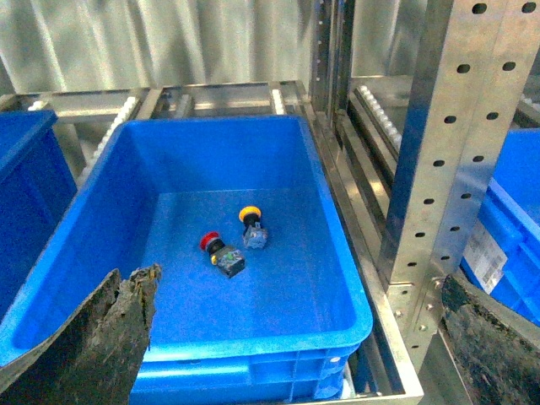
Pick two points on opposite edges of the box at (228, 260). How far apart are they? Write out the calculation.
Actual size ~ 33.2 cm
Edge pixels: (34, 267), (352, 256)
Size in pixels = sqrt((352 - 34)**2 + (267 - 256)**2) = 318 px
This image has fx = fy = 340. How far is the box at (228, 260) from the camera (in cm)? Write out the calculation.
Depth = focal length * actual size / size in pixels = 340 * 33.2 / 318 = 35.5 cm
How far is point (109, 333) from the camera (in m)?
0.08
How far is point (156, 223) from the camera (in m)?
0.65
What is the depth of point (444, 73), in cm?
28.1
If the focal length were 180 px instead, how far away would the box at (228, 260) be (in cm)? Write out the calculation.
Depth = focal length * actual size / size in pixels = 180 * 33.2 / 318 = 18.8 cm
